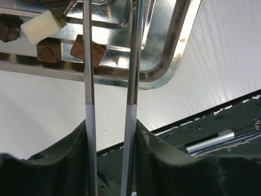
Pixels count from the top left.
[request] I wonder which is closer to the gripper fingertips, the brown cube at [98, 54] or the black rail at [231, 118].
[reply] the brown cube
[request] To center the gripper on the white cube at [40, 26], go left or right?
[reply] left
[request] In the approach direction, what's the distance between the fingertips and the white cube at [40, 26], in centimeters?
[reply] about 8.5 cm
